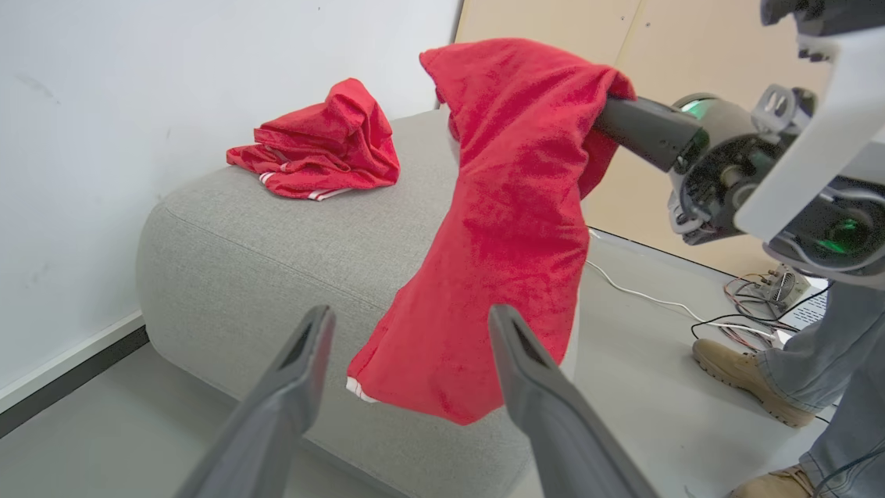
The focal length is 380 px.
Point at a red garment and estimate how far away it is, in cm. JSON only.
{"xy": [523, 92], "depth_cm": 18.4}
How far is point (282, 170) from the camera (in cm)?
47.9
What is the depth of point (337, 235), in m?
0.43
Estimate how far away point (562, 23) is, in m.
1.32
